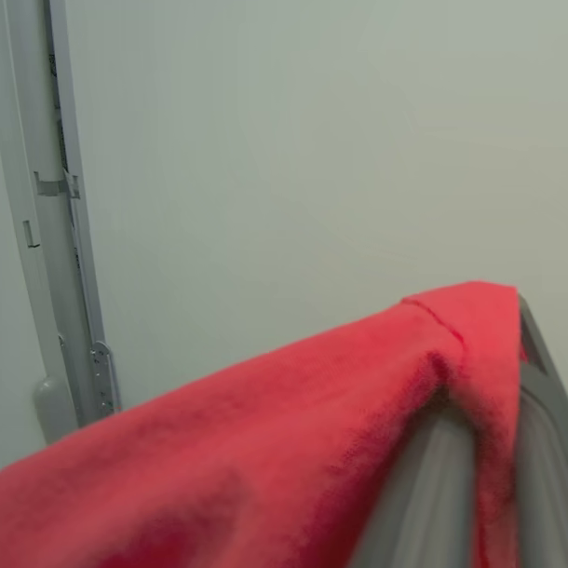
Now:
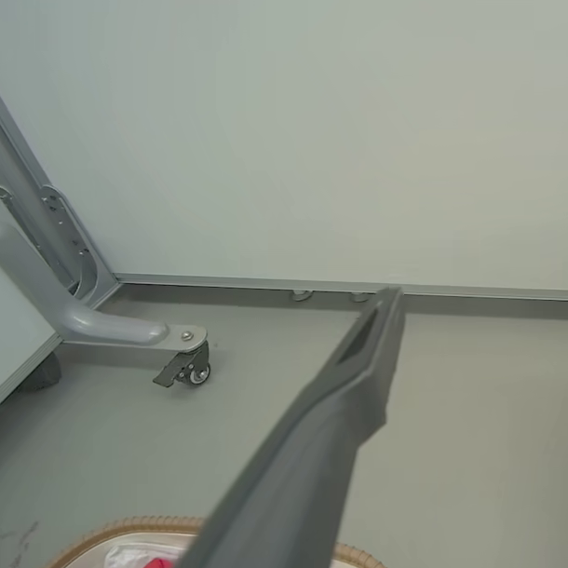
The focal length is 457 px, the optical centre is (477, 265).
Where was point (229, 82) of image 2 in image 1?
[292, 295]
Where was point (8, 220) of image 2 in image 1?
[61, 372]
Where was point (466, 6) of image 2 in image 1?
[494, 277]
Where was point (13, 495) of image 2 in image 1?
out of view
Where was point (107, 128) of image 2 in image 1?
[175, 308]
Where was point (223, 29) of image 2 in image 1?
[300, 258]
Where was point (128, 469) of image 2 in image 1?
out of view
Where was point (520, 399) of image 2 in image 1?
out of view
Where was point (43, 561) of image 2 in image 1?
out of view
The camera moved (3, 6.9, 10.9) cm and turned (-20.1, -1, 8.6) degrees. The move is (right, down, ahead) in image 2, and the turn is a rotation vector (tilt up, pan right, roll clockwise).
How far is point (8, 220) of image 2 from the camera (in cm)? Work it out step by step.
Match in image 1: (61, 372)
Lens distortion: too large to triangulate
Depth ≈ 55.1 cm
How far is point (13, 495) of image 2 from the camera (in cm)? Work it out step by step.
Match in image 1: out of view, so can't triangulate
Depth ≈ 52.5 cm
